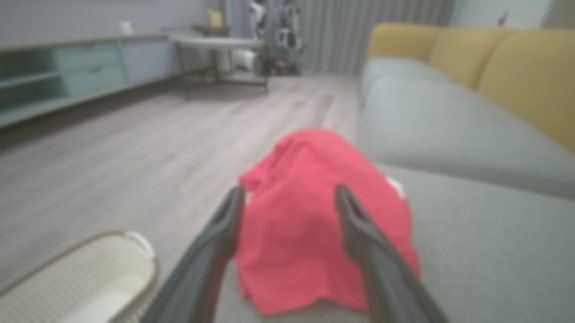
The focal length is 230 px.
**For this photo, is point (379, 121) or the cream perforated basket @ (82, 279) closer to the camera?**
The cream perforated basket @ (82, 279)

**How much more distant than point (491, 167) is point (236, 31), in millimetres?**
About 3212 mm

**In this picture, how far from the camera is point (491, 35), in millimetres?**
About 1332 mm

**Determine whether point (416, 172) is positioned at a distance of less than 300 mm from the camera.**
No

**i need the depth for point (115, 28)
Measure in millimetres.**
About 1918 mm

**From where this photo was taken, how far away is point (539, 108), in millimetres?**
About 820 mm

